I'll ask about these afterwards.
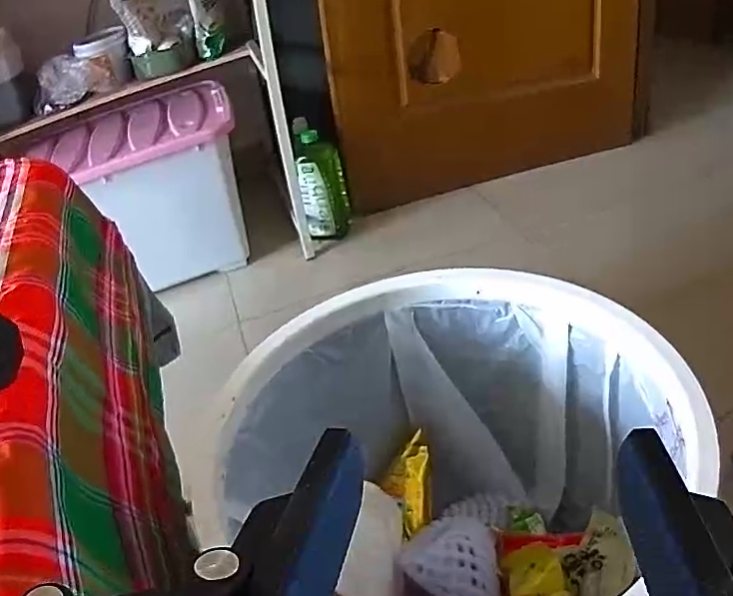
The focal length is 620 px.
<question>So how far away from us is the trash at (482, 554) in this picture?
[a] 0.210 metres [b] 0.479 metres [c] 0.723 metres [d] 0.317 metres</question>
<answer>d</answer>
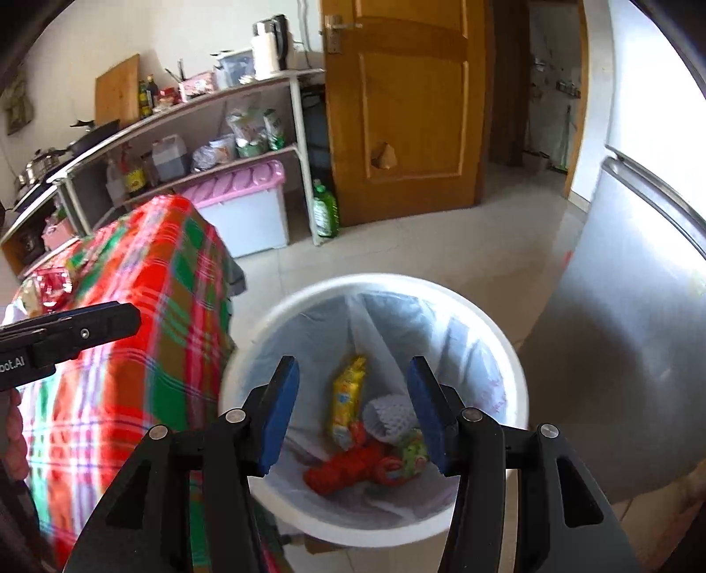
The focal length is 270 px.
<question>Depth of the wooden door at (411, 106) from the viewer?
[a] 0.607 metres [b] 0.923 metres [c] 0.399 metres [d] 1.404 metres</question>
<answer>b</answer>
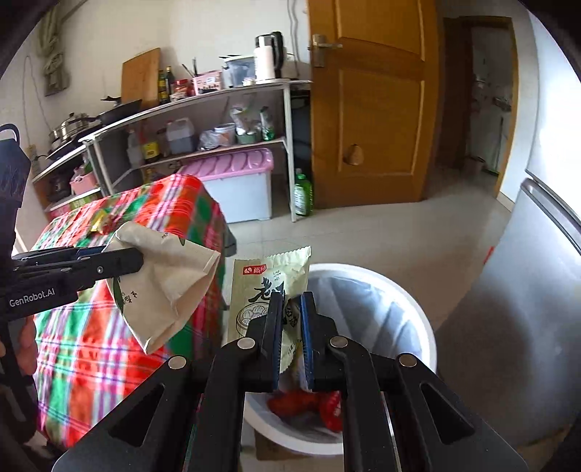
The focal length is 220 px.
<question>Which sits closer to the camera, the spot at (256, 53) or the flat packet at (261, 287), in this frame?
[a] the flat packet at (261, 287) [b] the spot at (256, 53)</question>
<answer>a</answer>
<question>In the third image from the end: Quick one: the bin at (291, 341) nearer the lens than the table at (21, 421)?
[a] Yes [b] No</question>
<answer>b</answer>
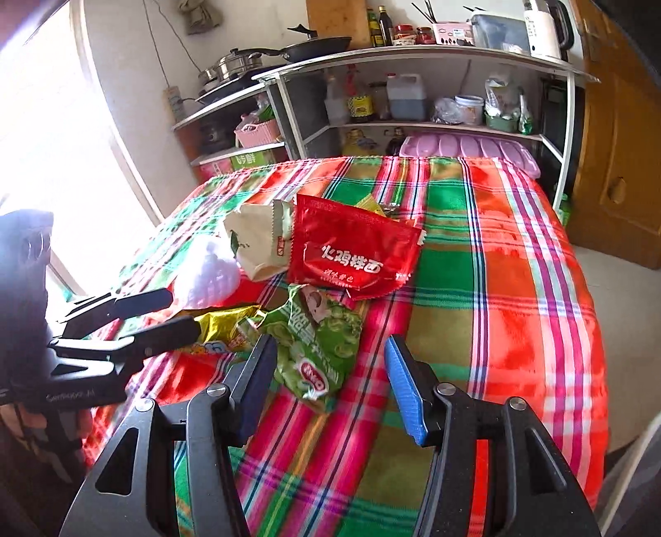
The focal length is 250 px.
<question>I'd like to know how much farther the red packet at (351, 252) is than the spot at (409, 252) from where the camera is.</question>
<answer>0.024 metres.</answer>
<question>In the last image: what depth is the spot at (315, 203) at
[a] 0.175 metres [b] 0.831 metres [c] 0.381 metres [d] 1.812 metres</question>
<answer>a</answer>
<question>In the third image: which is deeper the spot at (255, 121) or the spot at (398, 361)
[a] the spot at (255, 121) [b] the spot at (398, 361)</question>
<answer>a</answer>
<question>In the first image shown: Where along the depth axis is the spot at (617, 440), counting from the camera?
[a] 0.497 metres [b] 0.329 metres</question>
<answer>b</answer>
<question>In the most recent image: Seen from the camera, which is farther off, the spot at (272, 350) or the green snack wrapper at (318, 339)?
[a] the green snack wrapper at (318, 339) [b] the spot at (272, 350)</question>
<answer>a</answer>
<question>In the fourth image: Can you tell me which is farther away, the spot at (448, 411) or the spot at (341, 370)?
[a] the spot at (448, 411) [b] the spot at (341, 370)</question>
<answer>b</answer>
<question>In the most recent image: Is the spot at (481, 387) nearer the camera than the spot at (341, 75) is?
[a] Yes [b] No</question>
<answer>a</answer>
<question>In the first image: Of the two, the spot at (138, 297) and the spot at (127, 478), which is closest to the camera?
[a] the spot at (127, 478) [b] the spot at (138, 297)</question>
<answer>a</answer>
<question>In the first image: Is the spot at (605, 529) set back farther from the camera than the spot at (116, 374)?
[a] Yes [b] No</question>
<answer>b</answer>
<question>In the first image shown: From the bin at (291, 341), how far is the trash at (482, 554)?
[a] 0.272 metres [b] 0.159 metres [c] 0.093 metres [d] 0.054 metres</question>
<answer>b</answer>
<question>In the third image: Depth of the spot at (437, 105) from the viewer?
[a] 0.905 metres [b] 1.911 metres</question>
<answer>a</answer>
